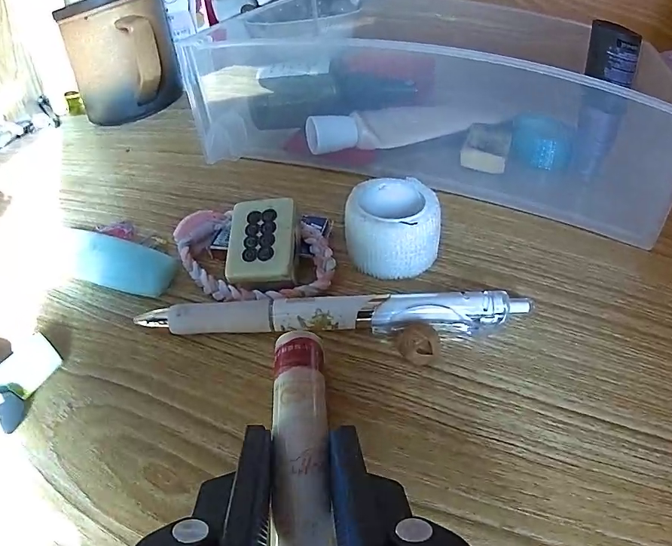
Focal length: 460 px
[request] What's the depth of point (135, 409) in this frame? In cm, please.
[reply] around 14.3 centimeters
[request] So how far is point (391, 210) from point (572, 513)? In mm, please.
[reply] around 131 millimeters
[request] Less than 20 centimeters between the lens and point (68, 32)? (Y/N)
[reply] N
